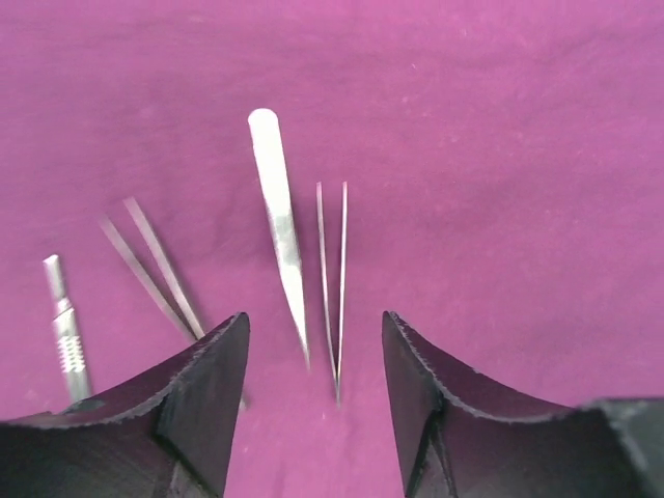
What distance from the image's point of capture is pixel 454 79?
0.183 metres

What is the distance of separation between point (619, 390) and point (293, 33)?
0.974 ft

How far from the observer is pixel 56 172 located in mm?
178

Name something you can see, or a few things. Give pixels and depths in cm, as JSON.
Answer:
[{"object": "ridged handle", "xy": [65, 341], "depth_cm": 20.9}]

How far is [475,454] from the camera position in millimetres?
58

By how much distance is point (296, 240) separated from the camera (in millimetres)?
202

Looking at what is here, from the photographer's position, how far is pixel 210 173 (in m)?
0.186

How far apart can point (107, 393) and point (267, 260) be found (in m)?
0.127

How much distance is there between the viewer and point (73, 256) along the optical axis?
0.193m

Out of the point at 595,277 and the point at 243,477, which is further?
the point at 243,477

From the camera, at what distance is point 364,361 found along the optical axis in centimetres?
23.6

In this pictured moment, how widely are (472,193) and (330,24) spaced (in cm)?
10.4

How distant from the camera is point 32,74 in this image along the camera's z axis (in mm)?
163

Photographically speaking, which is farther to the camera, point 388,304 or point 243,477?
point 243,477

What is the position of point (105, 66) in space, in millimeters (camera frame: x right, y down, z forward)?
(-97, -77, 165)

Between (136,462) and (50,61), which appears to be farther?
(50,61)

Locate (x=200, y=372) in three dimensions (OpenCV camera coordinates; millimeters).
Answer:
(-32, 28, 94)

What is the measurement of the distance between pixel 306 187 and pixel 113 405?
13.7 cm
